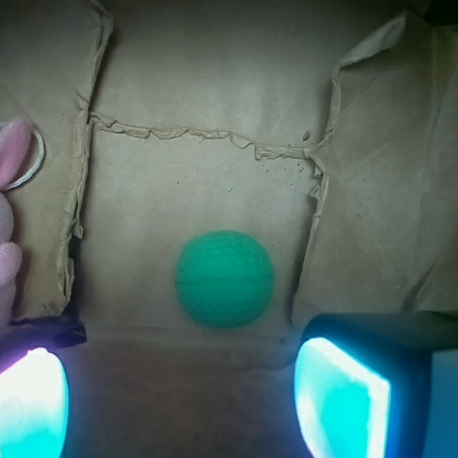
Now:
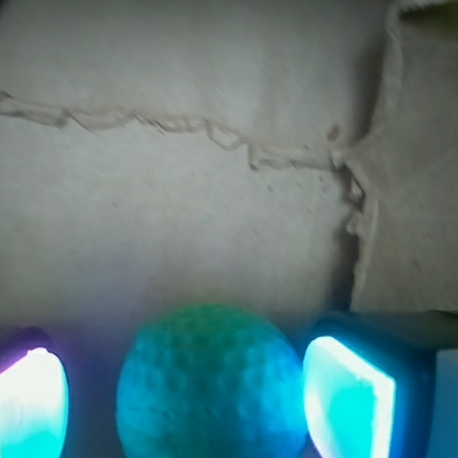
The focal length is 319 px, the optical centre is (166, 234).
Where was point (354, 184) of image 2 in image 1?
[316, 168]
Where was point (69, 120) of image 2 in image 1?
[151, 134]
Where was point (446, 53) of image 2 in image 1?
[384, 81]
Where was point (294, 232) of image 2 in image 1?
[281, 196]
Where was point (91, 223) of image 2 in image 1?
[165, 193]
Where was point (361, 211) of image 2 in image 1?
[320, 184]
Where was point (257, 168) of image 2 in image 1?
[259, 159]
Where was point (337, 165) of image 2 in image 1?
[306, 156]
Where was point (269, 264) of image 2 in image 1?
[266, 215]
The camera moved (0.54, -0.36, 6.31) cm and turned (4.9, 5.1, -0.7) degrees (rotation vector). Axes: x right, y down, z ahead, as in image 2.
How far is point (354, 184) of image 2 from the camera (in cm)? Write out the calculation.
In image 1: (316, 168)
Lens distortion: too large to triangulate
Depth by eye ~ 7.8 cm
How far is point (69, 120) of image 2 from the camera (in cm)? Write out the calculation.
In image 1: (151, 134)
Lens distortion: small
Corrected for the turn = (151, 134) rotated by (-4.9, -5.1, 0.7) degrees = (124, 162)
Shift in x = 124 - 69 = 55 px
Pixels from centre = 124 - 166 = -42 px
Depth = (focal length * move right - pixels from centre * move ahead) / shift = (319 * 0.54 - (-42) * 6.31) / 55 = (172.26 - (-265.02)) / 55 = 437.28 / 55 = 8.0 cm
